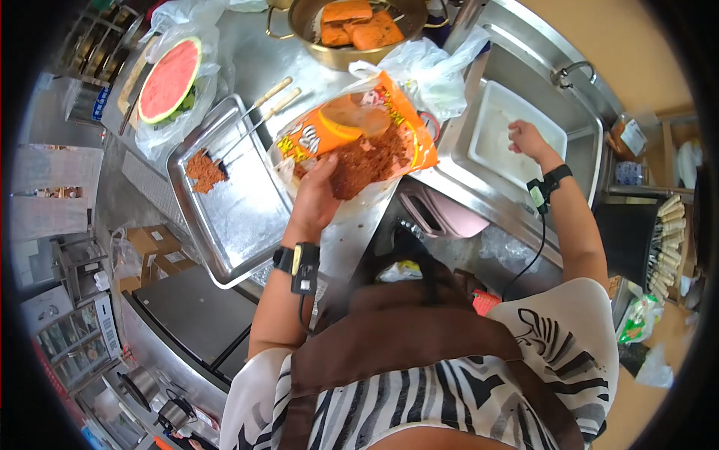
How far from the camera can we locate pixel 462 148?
65.5 cm

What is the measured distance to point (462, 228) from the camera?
77.1cm

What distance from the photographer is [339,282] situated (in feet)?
1.585

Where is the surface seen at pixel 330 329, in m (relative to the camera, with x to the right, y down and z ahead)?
(-0.036, 0.126, 0.237)

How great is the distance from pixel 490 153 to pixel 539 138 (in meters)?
0.308

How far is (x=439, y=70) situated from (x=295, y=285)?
0.458 metres

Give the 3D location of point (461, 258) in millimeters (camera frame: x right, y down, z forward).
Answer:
(590, 239, 1254)

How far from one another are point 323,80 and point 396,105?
0.637ft

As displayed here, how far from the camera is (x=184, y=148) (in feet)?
1.499

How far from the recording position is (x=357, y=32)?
15.00 inches

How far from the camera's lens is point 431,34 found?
0.390 metres

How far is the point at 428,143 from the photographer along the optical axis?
0.417m

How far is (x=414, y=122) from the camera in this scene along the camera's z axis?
1.312ft

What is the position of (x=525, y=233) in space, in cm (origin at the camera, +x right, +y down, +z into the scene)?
(40.9, 3.9, 47.0)

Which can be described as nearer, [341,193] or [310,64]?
[341,193]

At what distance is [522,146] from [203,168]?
0.722 metres

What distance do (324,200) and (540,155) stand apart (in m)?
0.397

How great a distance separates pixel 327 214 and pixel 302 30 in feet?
1.594

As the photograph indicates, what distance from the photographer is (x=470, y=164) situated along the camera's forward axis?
0.638 meters
